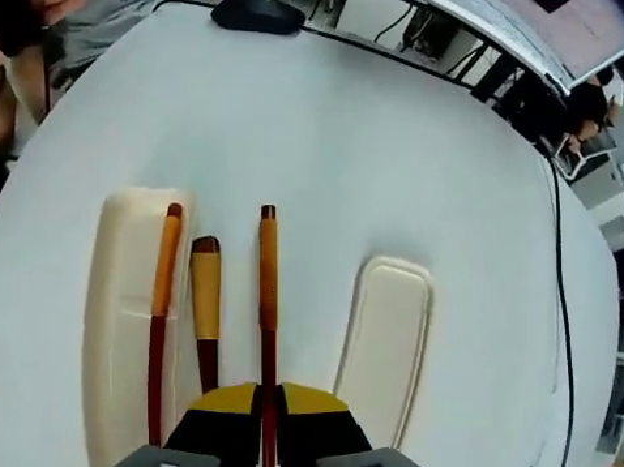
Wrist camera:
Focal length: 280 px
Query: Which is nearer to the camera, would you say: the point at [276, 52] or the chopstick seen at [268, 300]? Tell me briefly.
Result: I'd say the chopstick seen at [268, 300].
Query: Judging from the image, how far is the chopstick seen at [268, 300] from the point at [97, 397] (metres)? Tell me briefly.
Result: They're about 0.11 metres apart.
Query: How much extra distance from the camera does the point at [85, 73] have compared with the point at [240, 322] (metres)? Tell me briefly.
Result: Depth difference is 0.03 metres.
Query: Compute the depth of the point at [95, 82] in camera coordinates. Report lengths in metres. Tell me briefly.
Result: About 0.17 metres from the camera.
